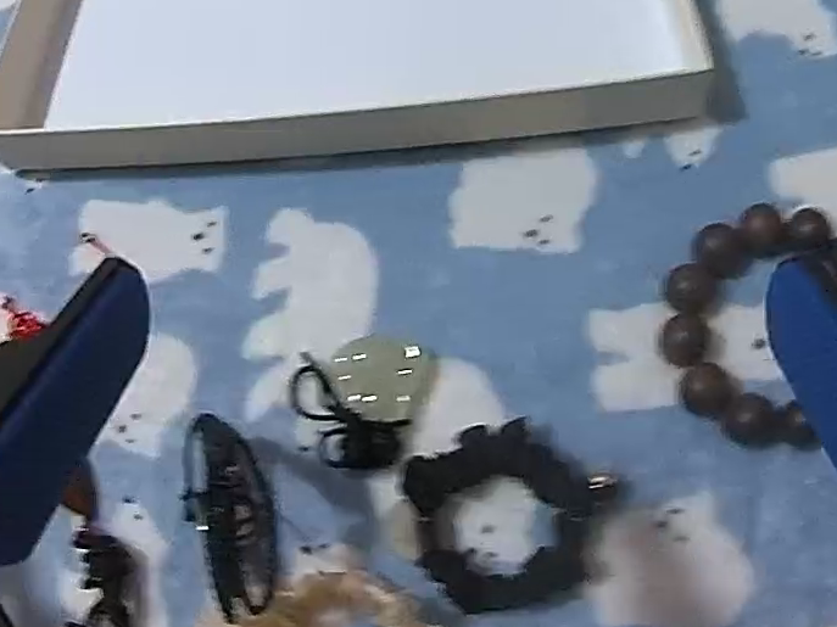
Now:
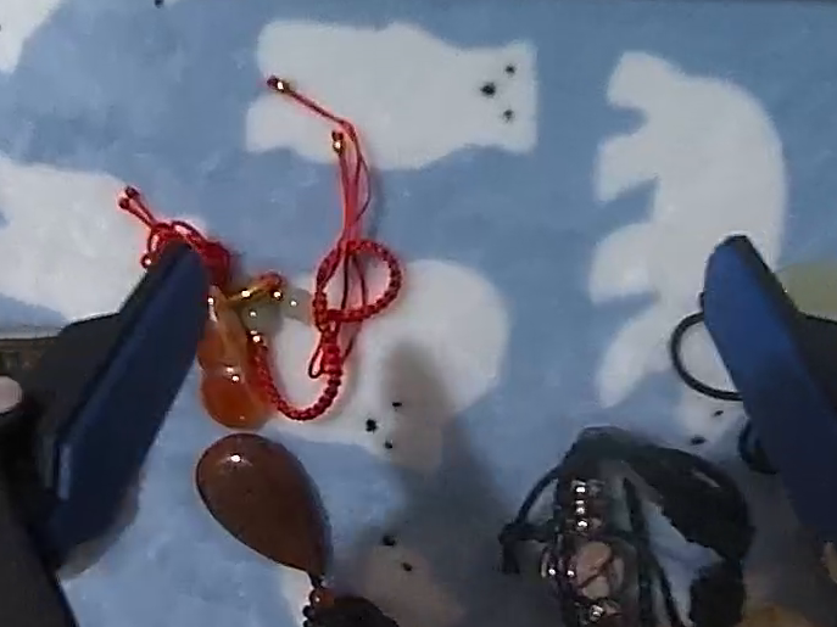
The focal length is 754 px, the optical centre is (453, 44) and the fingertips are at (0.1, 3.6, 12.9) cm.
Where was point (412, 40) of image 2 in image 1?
[160, 209]
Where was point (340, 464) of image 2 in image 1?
[104, 451]
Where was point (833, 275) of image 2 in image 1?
[395, 345]
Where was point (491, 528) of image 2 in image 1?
[180, 493]
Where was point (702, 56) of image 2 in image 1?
[332, 208]
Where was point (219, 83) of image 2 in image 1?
[58, 237]
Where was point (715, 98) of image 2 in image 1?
[335, 234]
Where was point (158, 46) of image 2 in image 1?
[27, 217]
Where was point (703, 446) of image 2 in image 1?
[307, 452]
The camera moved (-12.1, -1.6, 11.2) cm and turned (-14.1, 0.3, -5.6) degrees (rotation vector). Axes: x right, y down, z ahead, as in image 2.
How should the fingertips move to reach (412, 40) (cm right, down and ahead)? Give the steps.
In image 1: (160, 209)
Lens distortion: too large to triangulate
Depth by eye: about 20.2 cm
Right of the camera = (x - centre x) * depth / focal length = (412 - 453) * 20.2 / 754 = -1.1 cm
Down from the camera = (y - centre y) * depth / focal length = (40 - 44) * 20.2 / 754 = -0.1 cm
Offset = (right, down, depth) - fingertips = (-1.1, -0.1, 20.2) - (0.1, 3.6, 12.9) = (-1.2, -3.7, 7.3) cm
Would closing now pinch that exact spot? no
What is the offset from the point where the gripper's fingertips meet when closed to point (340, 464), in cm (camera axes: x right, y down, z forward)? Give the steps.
In image 1: (104, 451)
Lens distortion: too large to triangulate
Depth by eye: about 15.5 cm
Right of the camera: about -2.6 cm
Down from the camera: about 9.8 cm
Offset = (right, down, depth) - fingertips = (-2.6, 9.8, 15.5) - (0.1, 3.6, 12.9) = (-2.7, 6.2, 2.6) cm
Would closing now pinch that exact spot? no
